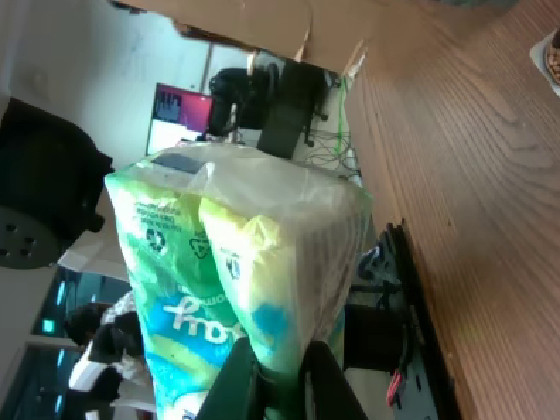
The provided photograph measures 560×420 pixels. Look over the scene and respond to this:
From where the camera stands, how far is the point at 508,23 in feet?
1.487

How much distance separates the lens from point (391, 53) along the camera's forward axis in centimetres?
73.9

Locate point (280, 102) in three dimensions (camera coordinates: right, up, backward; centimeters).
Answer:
(0.8, 100.6, -426.5)

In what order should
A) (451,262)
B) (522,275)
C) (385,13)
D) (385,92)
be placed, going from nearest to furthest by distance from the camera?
(522,275) < (451,262) < (385,92) < (385,13)

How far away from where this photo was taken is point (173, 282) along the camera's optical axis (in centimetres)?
10.5

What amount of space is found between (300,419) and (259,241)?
3.5 cm

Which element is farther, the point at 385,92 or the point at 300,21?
the point at 300,21

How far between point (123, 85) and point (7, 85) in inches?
184.53

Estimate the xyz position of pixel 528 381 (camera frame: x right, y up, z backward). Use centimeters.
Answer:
(18.8, -13.0, -34.3)

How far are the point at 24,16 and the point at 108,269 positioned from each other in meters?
0.173

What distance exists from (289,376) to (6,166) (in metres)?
0.268

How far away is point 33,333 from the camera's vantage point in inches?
175.04

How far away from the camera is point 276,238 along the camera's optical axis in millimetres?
78

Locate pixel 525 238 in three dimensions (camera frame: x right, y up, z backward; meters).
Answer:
(0.205, -0.024, -0.375)

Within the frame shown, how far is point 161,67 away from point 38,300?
263.7cm

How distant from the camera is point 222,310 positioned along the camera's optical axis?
0.103 m

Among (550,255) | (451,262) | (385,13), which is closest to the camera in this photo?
(550,255)

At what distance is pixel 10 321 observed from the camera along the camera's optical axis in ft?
14.410

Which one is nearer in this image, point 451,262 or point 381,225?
point 451,262

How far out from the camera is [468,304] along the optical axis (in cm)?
42.7

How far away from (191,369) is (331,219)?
0.054 m

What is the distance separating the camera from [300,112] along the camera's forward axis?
431.2 cm
